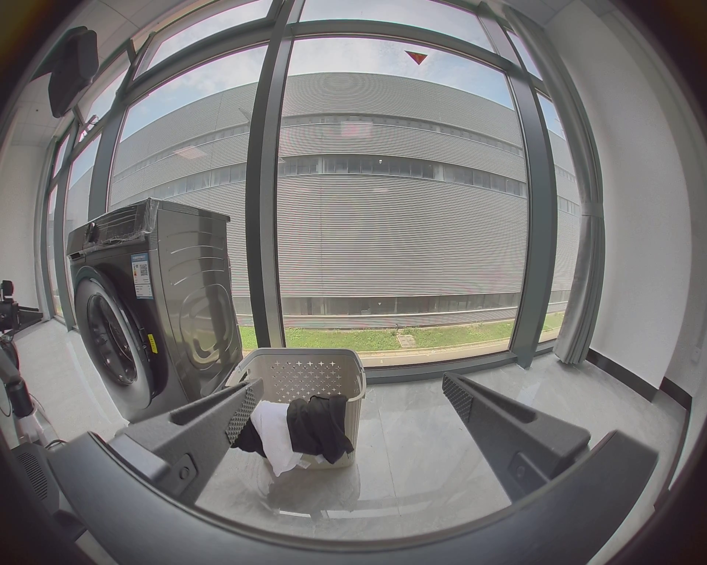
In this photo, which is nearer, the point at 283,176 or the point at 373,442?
the point at 373,442

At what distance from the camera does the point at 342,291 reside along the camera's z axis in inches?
34.45

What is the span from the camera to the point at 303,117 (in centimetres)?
69.9

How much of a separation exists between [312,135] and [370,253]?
609 mm

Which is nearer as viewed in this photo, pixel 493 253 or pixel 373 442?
pixel 373 442

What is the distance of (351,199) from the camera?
2.677ft

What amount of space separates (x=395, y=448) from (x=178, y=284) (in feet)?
2.873

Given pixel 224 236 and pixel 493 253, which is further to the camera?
pixel 493 253

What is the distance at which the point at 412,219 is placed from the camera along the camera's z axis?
32.92 inches

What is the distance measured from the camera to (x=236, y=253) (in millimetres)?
791

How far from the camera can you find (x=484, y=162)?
2.551 feet

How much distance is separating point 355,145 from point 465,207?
604 mm

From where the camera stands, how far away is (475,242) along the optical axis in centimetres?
86.8

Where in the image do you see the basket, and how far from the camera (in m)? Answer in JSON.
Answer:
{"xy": [312, 372], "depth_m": 0.644}

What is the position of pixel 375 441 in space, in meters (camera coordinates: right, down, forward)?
(0.084, 0.596, 0.585)

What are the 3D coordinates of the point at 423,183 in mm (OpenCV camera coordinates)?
(332, -470, 808)

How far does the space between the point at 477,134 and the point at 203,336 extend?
4.944 ft

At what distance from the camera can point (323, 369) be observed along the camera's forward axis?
0.644 m
